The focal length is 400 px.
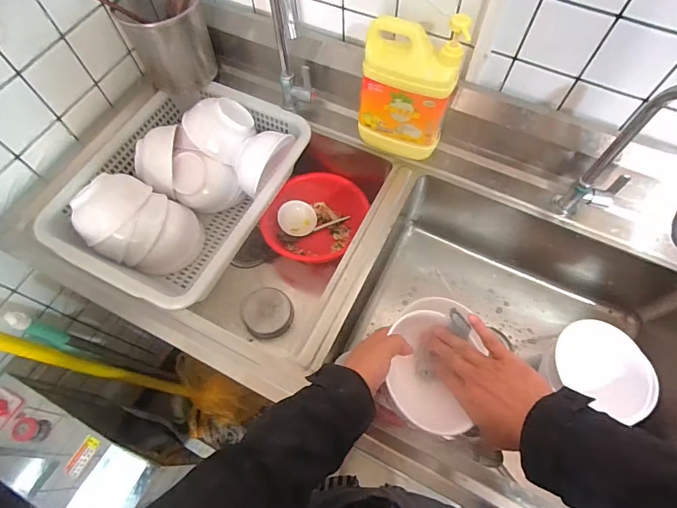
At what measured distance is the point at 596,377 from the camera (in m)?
0.606

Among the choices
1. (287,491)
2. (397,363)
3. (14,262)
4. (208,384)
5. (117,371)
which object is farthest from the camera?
(208,384)

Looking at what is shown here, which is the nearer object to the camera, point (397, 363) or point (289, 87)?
point (397, 363)

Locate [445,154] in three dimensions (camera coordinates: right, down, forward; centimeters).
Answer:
(20.8, -19.2, 76.1)

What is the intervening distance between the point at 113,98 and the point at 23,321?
0.479m

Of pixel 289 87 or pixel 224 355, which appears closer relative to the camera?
pixel 224 355

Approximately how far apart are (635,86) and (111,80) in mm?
947

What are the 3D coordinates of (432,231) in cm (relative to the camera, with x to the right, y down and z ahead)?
(21.6, -5.2, 91.0)

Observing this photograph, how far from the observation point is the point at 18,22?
0.623 meters

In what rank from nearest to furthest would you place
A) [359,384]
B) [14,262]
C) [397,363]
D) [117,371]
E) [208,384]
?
[359,384]
[397,363]
[14,262]
[117,371]
[208,384]

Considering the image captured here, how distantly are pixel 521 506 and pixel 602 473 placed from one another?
0.680ft

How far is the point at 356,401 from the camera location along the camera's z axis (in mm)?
423

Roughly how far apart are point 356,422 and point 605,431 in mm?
228

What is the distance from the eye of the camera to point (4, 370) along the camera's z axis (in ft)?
2.811

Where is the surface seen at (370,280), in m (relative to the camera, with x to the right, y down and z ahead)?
(0.068, 0.055, 0.831)

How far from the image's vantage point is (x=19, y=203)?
0.749 meters

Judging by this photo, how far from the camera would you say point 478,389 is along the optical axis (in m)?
0.474

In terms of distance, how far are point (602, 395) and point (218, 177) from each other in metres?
0.766

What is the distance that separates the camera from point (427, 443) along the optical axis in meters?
0.537

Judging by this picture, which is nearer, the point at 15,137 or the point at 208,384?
the point at 15,137

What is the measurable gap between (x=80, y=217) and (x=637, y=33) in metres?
0.909

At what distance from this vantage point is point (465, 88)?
70.4 cm

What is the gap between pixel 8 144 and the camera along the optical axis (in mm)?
690
